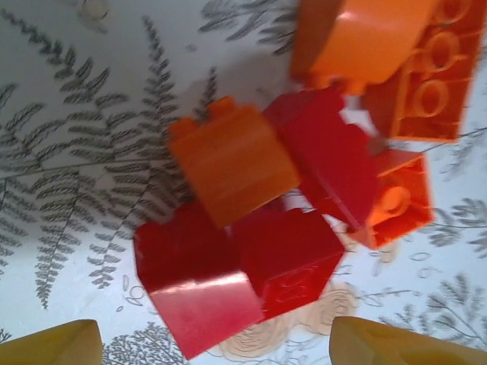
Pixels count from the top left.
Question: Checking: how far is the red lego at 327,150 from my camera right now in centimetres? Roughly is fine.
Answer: 11cm

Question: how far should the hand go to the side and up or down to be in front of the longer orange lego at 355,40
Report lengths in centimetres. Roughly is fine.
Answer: 4cm to the right, 7cm up

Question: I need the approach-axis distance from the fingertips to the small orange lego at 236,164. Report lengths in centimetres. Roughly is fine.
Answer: 3cm

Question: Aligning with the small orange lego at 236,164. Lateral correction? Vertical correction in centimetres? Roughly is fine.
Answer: 1cm to the right, 4cm up

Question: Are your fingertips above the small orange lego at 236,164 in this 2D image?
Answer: no

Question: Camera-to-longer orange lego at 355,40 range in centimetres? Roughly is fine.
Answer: 11cm

